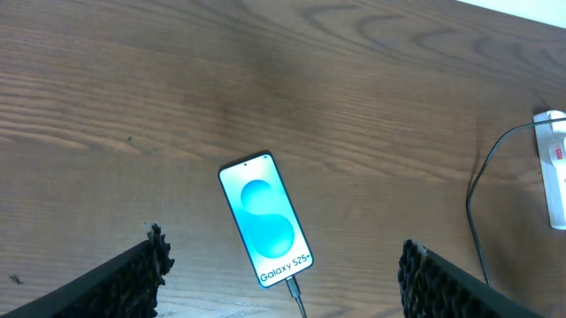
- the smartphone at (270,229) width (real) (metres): 0.07
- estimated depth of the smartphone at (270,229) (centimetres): 37
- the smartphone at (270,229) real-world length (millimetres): 163
